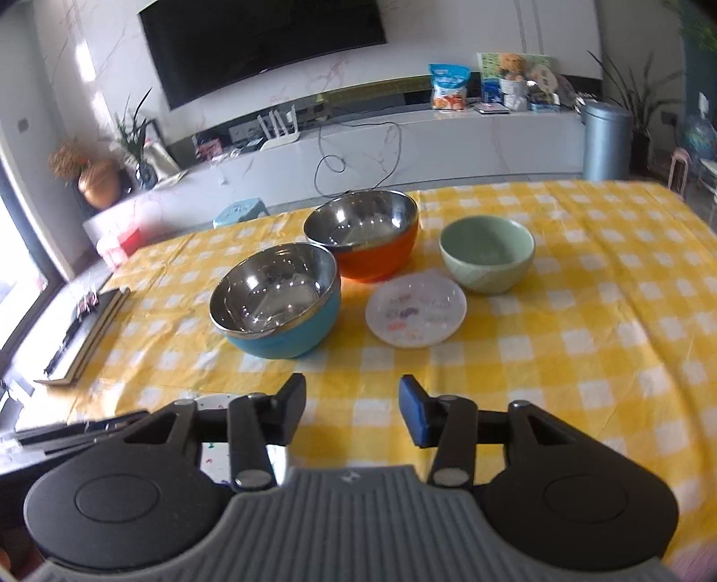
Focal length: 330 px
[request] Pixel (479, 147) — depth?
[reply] About 1.31 meters from the camera.
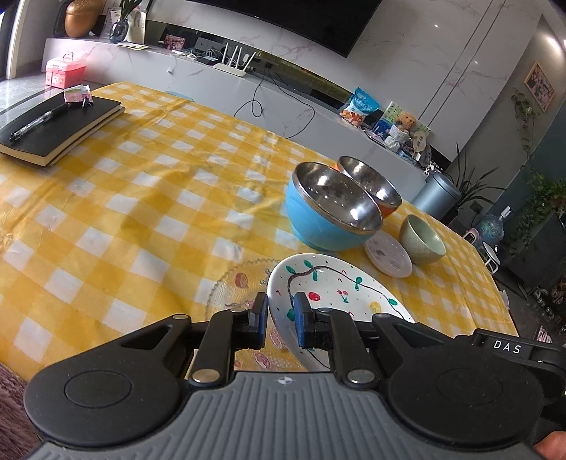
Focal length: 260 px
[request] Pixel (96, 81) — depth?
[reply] About 1.19 meters from the camera.
